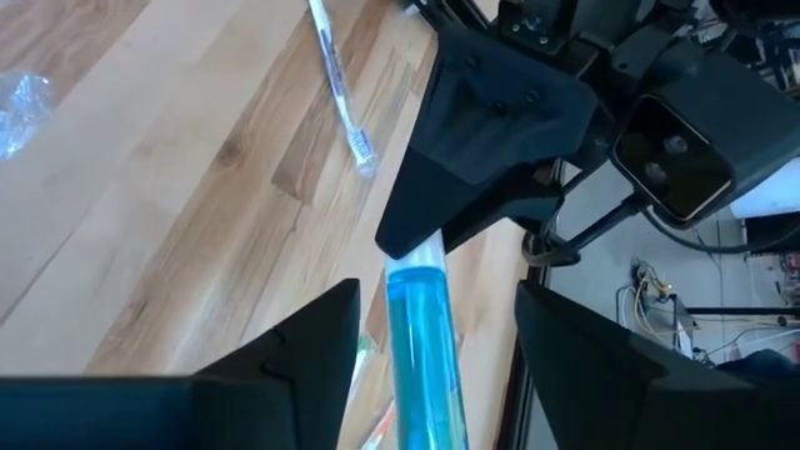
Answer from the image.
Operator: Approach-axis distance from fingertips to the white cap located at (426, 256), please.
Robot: 33mm more.
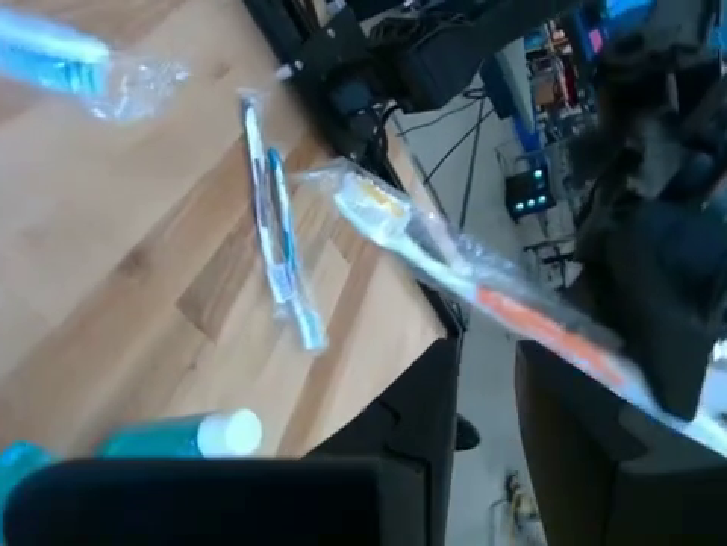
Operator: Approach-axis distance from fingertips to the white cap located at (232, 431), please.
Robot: 95mm more.
